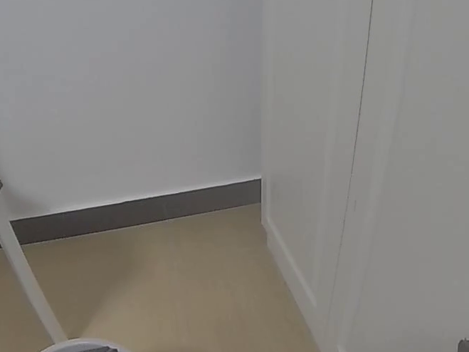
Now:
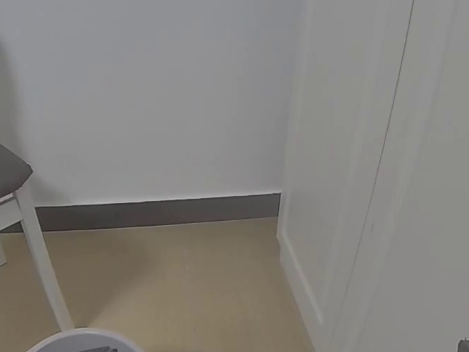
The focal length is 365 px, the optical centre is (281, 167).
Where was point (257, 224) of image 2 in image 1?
[241, 212]
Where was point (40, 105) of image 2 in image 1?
[7, 115]
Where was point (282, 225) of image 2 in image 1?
[266, 211]
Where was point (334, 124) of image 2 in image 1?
[307, 103]
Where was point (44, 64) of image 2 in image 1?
[6, 72]
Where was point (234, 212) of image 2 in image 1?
[216, 203]
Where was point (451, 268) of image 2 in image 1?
[439, 240]
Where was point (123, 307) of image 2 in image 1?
[114, 311]
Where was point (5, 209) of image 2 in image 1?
out of view
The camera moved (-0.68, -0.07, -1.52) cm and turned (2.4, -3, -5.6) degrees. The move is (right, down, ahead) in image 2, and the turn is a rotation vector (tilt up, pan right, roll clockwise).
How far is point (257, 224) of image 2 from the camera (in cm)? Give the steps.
Same point in image 1: (241, 212)
Lens distortion: small
Without the rotation = (241, 212) rotated by (-2.4, 3, 5.6) degrees = (255, 224)
Shift in x = 255 - 257 = -2 px, too small to triangulate
Estimated depth ≈ 119.4 cm
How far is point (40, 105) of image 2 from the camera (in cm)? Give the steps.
Same point in image 1: (7, 115)
Lens distortion: too large to triangulate
Estimated depth ≈ 85.5 cm
